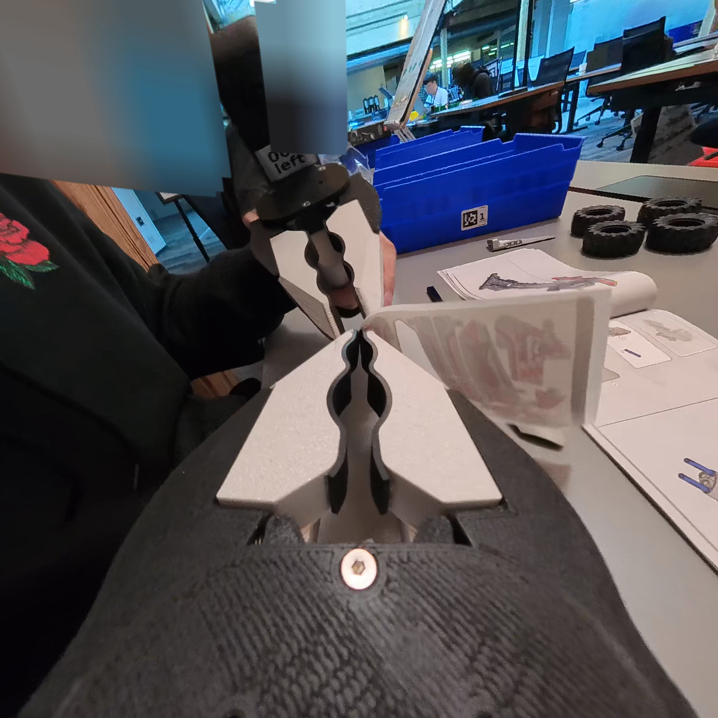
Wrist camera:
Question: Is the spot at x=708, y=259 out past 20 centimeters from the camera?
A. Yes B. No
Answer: A

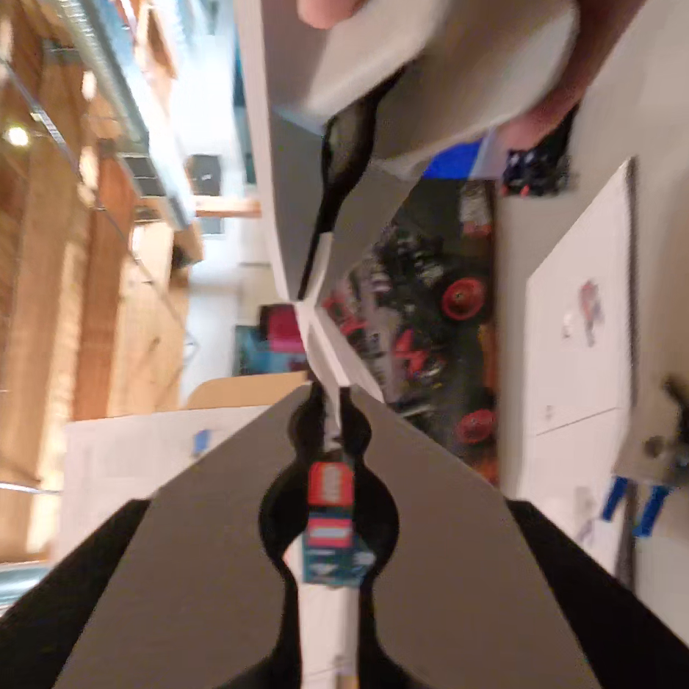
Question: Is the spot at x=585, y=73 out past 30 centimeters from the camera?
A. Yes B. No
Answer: B

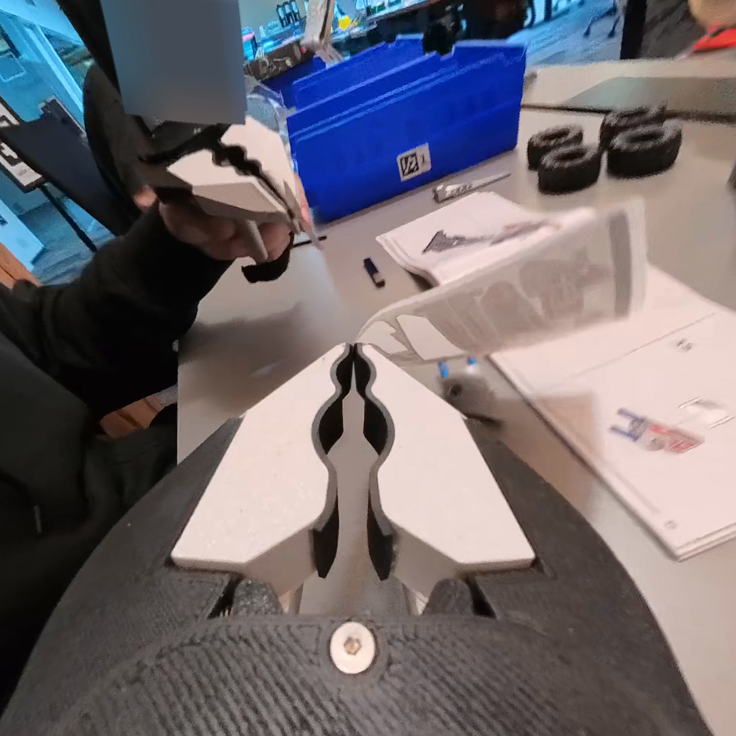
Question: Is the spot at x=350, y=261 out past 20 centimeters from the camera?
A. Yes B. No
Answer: A

